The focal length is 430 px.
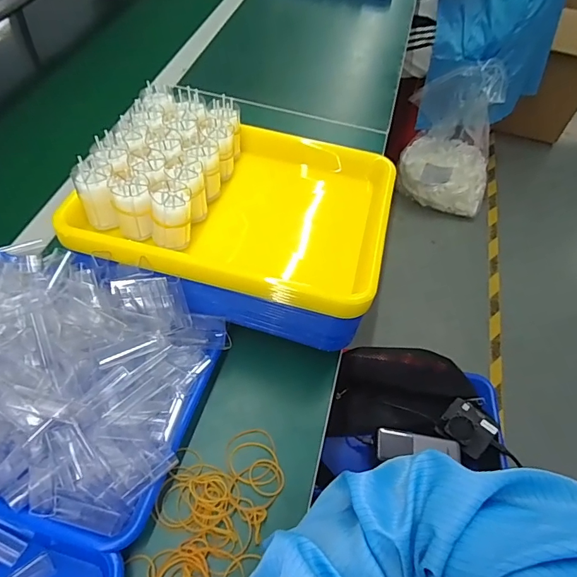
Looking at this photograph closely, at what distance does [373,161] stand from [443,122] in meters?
1.301

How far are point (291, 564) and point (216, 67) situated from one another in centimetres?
130.8

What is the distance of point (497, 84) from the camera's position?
4.925 feet

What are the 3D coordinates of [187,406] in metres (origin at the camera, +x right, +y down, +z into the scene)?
(-0.097, 0.116, 0.405)

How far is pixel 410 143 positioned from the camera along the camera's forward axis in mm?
1783

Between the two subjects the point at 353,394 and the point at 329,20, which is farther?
the point at 329,20

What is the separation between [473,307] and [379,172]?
105.3 centimetres

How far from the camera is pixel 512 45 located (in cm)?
147.7

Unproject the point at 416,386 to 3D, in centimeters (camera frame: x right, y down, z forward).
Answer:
(22.1, 17.4, 74.6)

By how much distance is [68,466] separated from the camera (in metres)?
0.342

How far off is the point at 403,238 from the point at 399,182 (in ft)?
0.717

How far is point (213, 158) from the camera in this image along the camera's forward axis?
48.0 centimetres

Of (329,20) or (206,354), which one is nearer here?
(206,354)

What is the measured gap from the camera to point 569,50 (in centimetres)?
193.2

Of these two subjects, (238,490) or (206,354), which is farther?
(206,354)

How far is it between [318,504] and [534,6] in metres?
1.670

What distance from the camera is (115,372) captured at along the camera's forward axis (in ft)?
1.259

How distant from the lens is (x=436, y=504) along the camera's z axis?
28.5cm

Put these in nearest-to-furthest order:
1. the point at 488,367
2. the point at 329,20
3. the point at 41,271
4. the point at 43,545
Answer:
1. the point at 43,545
2. the point at 41,271
3. the point at 329,20
4. the point at 488,367

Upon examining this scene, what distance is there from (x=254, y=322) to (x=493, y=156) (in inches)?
80.37

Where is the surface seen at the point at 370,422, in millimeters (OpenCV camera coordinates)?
(140, 231, 724)

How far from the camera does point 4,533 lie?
0.335m

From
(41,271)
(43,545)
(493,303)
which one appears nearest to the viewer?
(43,545)
